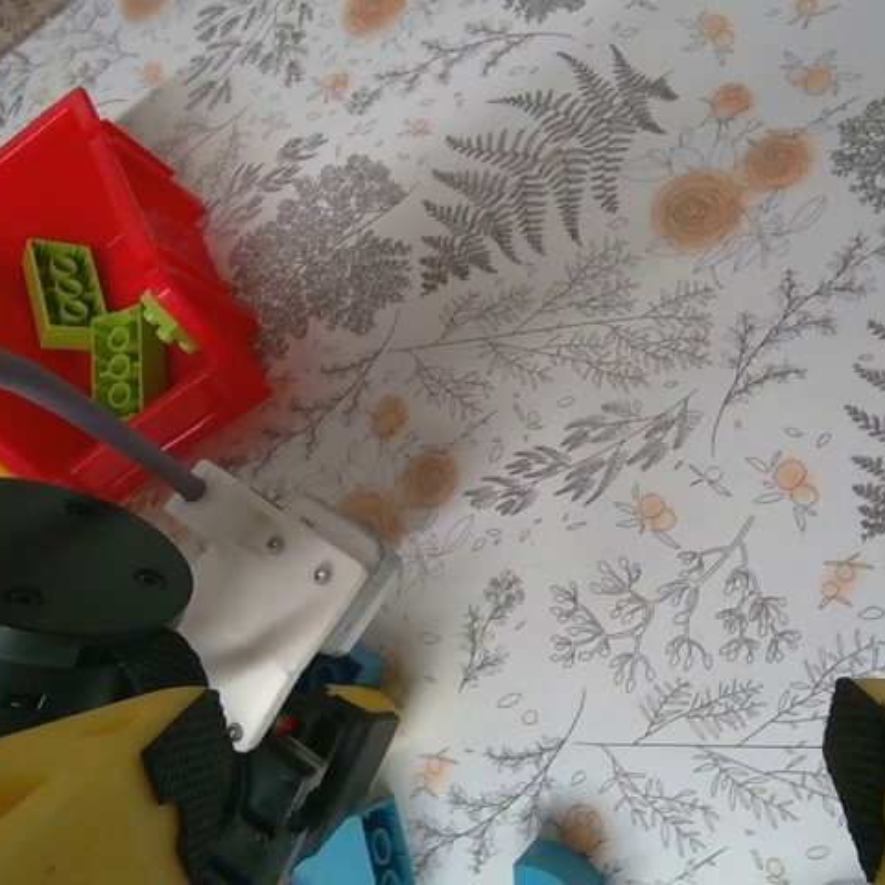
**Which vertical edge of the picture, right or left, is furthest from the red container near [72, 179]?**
right

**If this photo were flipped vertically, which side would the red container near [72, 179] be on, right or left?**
left

